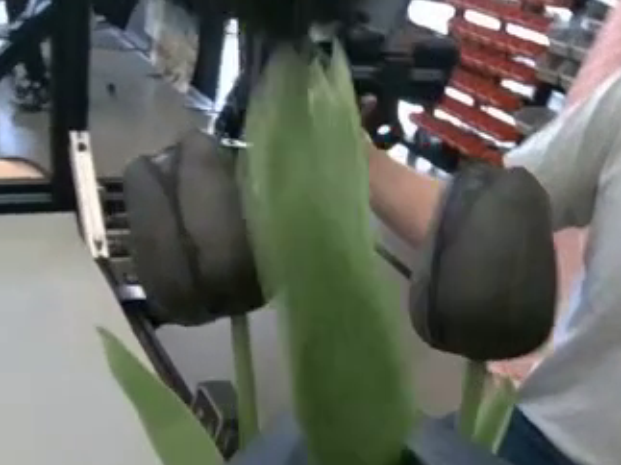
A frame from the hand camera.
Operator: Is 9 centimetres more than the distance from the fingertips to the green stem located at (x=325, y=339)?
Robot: Yes
